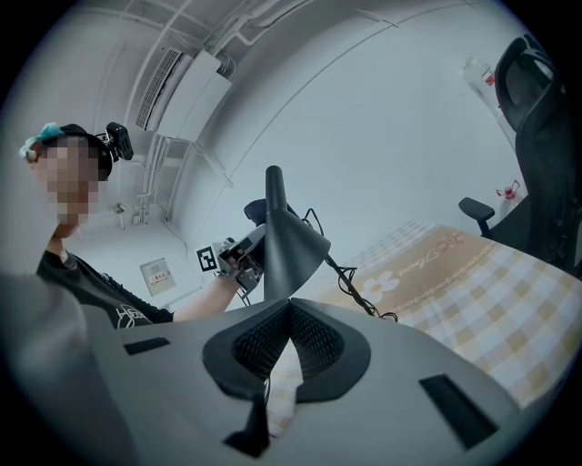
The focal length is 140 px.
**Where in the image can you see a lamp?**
(289, 243)

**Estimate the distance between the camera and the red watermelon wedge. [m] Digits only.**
not in the image

